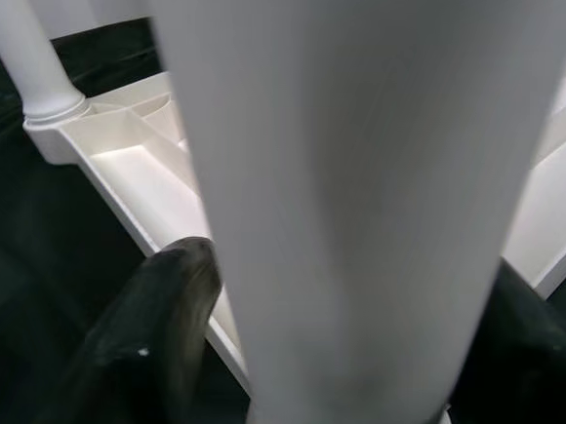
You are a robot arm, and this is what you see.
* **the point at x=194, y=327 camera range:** 7.1 cm
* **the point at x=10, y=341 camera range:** 19.4 cm
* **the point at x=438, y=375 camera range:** 6.2 cm
